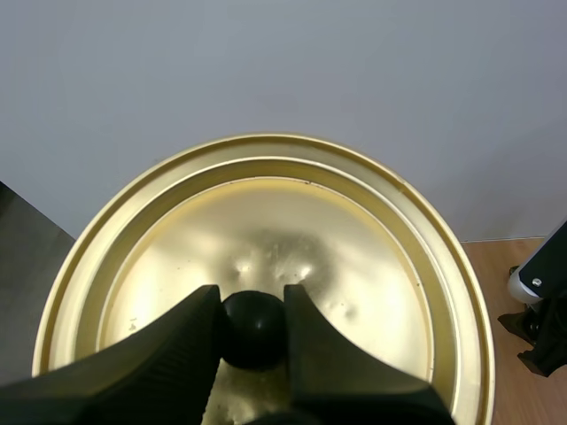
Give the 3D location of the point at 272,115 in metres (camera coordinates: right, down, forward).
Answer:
(-0.017, -0.096, 0.345)

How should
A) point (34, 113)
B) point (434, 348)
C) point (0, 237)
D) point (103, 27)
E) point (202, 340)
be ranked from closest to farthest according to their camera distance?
1. point (202, 340)
2. point (434, 348)
3. point (103, 27)
4. point (34, 113)
5. point (0, 237)

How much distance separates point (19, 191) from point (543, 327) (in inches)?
24.38

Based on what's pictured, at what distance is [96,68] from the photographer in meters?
0.307

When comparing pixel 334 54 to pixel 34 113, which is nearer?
pixel 334 54

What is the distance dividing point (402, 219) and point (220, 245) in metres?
0.077

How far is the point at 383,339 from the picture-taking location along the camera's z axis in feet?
0.428

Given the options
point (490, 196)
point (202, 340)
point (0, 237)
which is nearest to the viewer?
point (202, 340)

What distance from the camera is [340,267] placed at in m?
0.143

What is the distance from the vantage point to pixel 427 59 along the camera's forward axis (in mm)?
295

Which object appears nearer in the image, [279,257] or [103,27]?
[279,257]

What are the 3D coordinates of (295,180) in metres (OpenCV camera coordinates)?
(0.003, -0.014, 0.157)

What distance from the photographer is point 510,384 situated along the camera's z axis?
15.11 inches

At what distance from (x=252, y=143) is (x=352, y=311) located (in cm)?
8.4

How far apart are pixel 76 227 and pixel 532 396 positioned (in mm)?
624

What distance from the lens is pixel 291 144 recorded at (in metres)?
0.155

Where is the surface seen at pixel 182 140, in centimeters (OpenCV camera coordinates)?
(-11.7, -7.8, 37.4)

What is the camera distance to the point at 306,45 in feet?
0.944

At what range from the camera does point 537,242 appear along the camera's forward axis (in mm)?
487

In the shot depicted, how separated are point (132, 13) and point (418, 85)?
0.819 feet

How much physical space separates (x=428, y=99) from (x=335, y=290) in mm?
258

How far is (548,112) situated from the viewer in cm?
33.2

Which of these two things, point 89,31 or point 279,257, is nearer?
point 279,257
